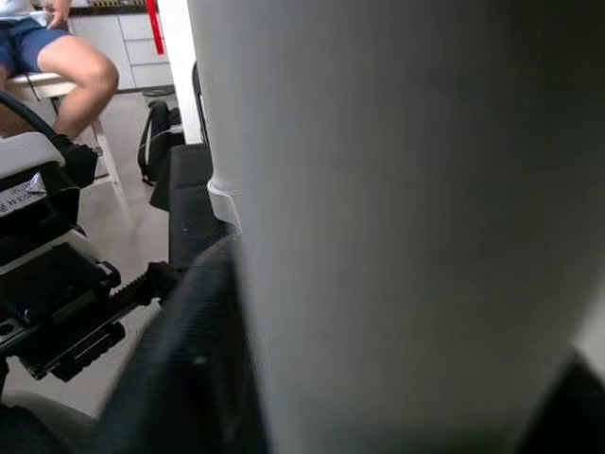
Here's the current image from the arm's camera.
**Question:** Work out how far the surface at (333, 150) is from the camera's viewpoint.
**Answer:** 2 inches.

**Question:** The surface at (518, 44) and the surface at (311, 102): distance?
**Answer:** 1 inch.

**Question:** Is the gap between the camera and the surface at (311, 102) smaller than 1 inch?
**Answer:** No.

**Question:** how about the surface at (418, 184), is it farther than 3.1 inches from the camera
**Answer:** No.

